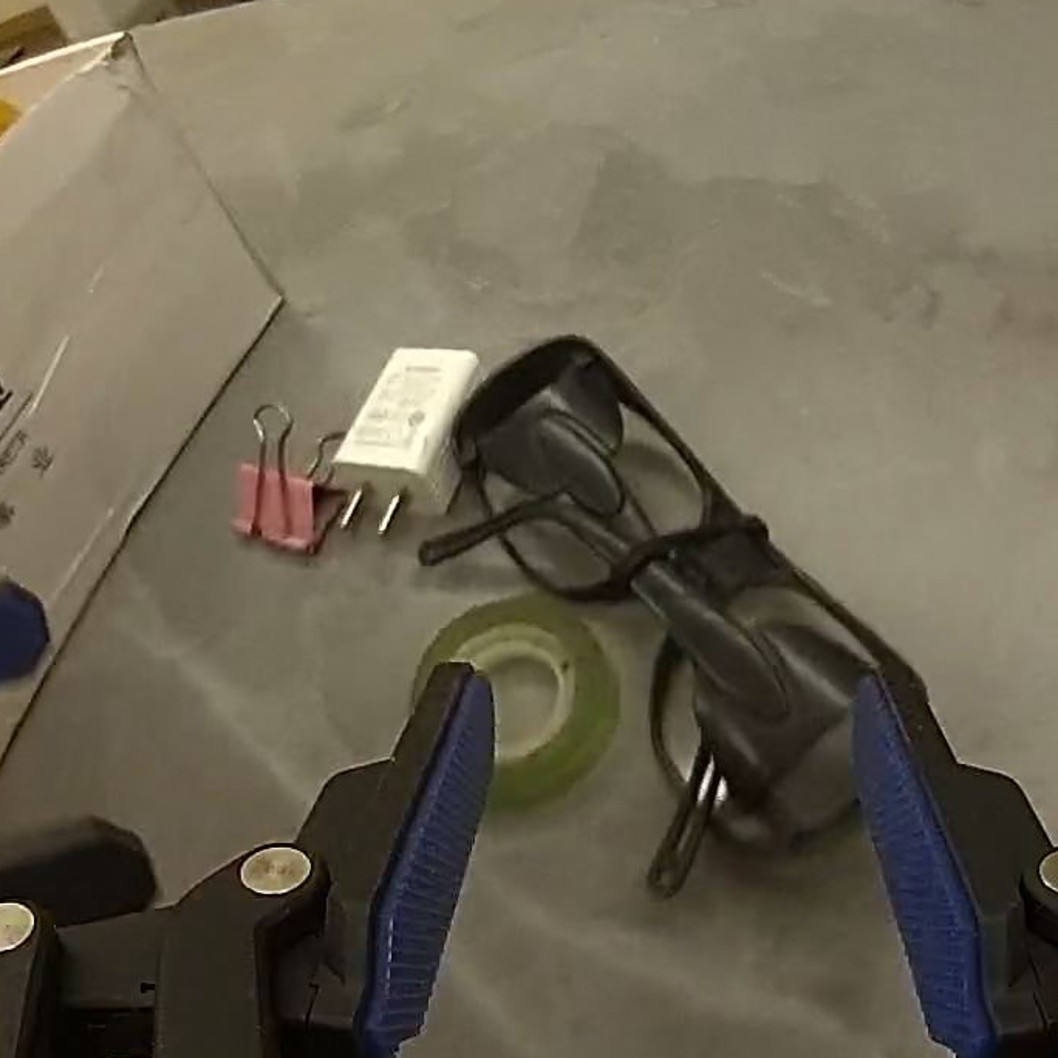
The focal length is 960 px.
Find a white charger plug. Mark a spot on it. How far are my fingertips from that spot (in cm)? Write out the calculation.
Where the fingertips would meet: at (669, 703), depth: about 12.9 cm
White charger plug: at (395, 452), depth: about 24.3 cm
Ahead = object depth - fingertip depth = 24.3 - 12.9 = 11.4 cm
Right of the fingertips: about -7.1 cm
Down from the fingertips: about -3.3 cm
Total distance = sqrt(ahead^2 + right^2 + down^2) = sqrt(11.4^2 + (-7.1)^2 + (-3.3)^2) = 13.8 cm
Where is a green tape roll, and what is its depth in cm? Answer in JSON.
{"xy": [540, 766], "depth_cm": 19.9}
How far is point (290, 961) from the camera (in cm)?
6.9
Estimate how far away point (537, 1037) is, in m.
0.17
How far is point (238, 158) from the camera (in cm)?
42.0
